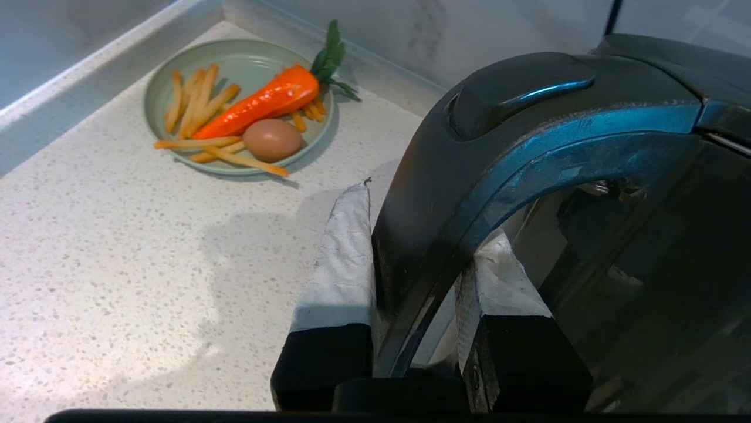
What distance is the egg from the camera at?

39.0 cm

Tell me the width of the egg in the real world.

5.4 cm

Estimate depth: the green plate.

46.4 cm

